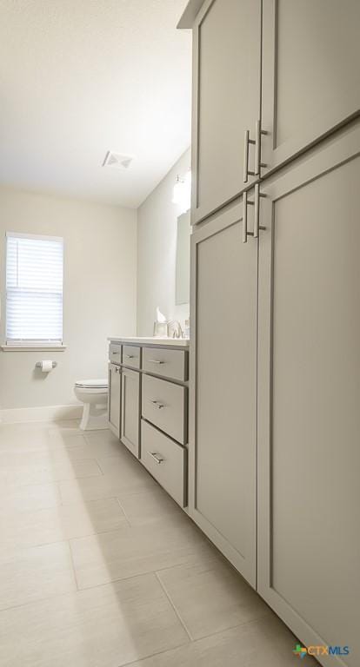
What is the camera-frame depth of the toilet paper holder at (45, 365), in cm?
377.7
